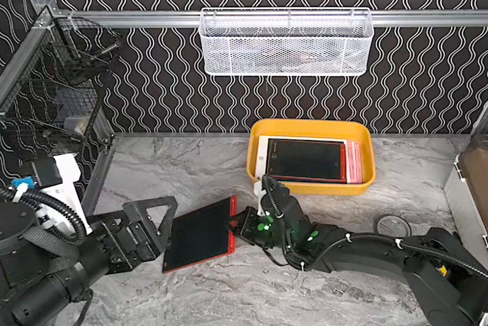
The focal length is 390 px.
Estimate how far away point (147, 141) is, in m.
1.217
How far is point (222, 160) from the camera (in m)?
1.160
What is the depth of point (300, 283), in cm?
92.4
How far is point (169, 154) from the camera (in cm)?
117.7
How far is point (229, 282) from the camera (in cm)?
92.7
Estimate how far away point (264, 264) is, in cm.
95.5
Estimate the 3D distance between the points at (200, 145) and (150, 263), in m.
0.399
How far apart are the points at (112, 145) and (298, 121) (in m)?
0.590
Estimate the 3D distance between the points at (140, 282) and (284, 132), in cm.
59.4
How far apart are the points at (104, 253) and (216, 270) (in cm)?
54.7
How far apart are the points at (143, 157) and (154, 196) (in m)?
0.148
